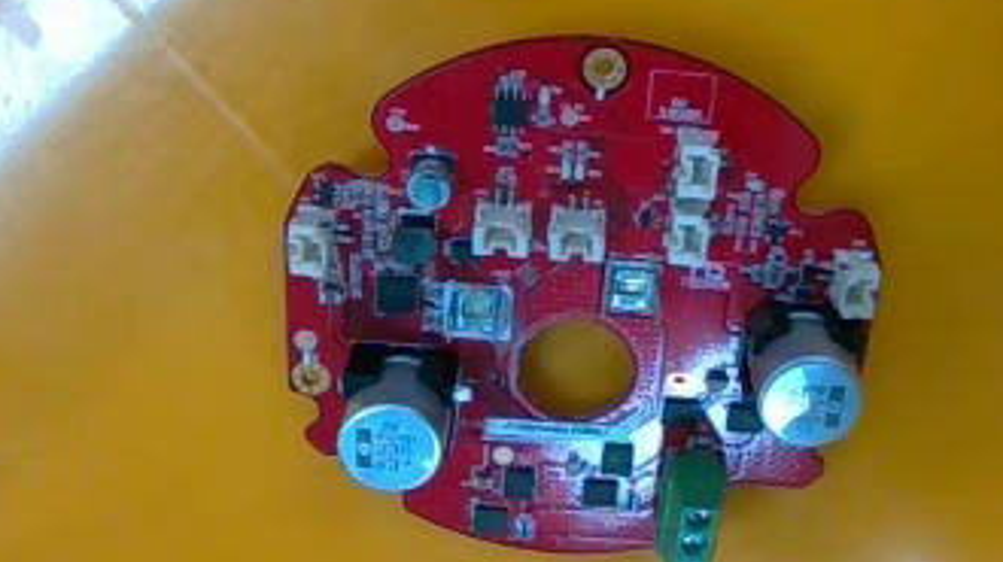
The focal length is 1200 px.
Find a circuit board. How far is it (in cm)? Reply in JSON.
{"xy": [579, 296], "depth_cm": 18.4}
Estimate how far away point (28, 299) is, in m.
0.19
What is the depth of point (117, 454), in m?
0.20
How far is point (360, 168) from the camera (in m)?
0.19
